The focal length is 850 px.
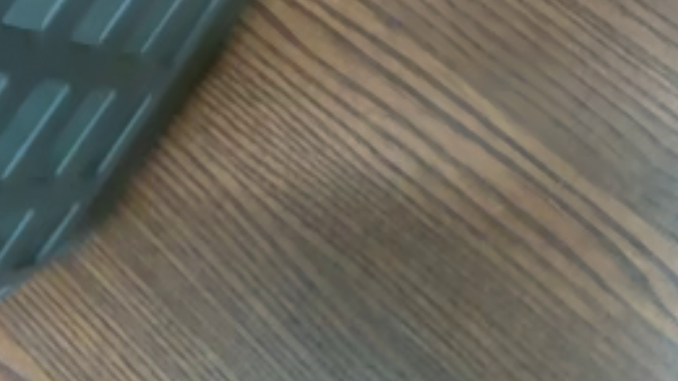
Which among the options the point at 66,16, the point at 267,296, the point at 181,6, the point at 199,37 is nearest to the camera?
the point at 66,16

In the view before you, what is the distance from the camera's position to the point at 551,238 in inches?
9.81

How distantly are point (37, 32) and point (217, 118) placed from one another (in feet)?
0.383

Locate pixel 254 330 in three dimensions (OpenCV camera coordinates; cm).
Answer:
(-2.6, 4.4, 27.5)

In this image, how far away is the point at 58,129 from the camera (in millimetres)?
199

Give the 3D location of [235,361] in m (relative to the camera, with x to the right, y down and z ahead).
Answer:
(-0.032, 0.054, 0.276)

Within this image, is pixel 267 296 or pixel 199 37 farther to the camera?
pixel 267 296

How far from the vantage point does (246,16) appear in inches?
10.92

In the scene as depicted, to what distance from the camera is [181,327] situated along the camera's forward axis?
0.282m

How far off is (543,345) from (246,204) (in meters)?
0.102

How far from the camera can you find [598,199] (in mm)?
246

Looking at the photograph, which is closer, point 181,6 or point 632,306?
point 181,6

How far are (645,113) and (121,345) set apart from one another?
0.182m

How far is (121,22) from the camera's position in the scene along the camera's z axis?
18.9 centimetres

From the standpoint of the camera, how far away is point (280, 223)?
273mm

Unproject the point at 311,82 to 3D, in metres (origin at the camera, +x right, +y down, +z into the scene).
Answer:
(-0.008, -0.035, 0.271)

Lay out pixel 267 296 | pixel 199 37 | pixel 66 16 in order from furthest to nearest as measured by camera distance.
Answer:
pixel 267 296 → pixel 199 37 → pixel 66 16

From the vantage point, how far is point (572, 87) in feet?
0.814

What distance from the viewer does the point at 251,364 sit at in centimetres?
27.5

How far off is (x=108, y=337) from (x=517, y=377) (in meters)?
0.134

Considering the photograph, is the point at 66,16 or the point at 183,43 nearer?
the point at 66,16

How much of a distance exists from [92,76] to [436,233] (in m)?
0.113
